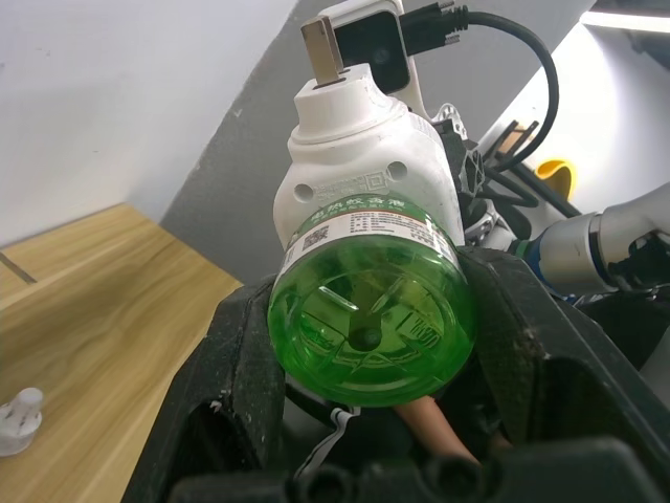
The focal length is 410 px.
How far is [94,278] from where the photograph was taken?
1.312 ft

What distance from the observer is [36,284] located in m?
0.346

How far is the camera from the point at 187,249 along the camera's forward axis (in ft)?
1.825

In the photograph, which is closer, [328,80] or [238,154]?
[328,80]

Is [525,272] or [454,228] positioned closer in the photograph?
[525,272]

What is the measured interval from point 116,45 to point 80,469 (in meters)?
0.306

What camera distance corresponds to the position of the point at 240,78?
0.604 meters

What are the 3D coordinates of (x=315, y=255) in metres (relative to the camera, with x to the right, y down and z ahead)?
(-0.004, 0.001, 0.083)

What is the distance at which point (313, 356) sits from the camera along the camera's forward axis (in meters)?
0.090

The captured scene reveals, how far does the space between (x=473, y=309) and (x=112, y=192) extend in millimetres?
497

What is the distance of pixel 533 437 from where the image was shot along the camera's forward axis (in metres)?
0.067

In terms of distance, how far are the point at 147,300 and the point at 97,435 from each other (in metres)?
0.165

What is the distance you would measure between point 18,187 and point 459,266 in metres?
0.374

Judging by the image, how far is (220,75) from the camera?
0.532 m

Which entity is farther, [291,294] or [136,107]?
[136,107]

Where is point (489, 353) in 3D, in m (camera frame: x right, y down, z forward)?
(0.030, 0.020, 0.080)

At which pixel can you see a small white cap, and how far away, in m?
[19,420], 0.235 m

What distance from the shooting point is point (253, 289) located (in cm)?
9.4
